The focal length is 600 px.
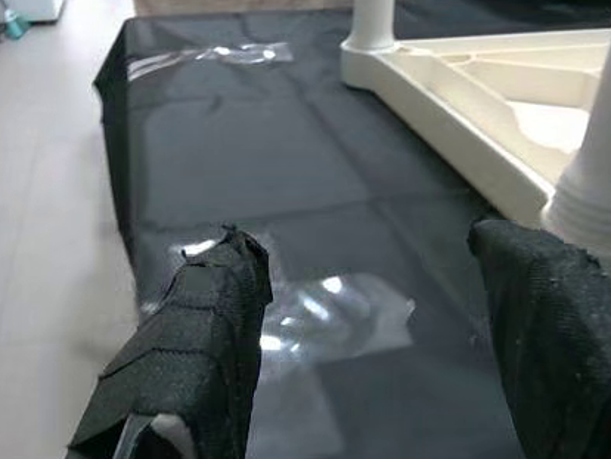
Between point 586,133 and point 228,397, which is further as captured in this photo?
point 586,133

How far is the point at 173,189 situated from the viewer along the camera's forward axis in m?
0.38

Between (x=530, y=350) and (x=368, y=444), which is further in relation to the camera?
(x=368, y=444)

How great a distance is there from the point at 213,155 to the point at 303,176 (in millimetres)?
71

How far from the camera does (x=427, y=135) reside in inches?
17.04

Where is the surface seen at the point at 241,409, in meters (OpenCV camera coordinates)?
(-0.008, 0.024, 0.082)

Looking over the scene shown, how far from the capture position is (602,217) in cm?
24.7

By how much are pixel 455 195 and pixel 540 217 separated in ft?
0.28

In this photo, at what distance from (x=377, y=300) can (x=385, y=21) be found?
323mm

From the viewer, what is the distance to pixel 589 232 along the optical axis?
25.4cm

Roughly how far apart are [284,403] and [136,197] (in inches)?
7.74

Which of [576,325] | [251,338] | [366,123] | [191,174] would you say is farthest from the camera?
[366,123]

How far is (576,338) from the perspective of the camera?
2.68 inches

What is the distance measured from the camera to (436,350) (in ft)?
0.83

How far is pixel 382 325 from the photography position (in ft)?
0.88

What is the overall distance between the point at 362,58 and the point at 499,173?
227 millimetres

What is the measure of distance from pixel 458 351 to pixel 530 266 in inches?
7.12

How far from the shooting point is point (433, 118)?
16.57 inches

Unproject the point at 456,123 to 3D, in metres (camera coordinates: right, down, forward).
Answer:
(0.100, -0.070, 0.391)

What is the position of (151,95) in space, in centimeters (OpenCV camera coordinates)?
(-13.6, -11.9, 53.1)

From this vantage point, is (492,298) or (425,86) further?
(425,86)

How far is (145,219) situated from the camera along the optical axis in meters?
0.35

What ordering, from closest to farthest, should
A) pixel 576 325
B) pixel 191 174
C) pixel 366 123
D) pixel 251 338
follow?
pixel 576 325, pixel 251 338, pixel 191 174, pixel 366 123
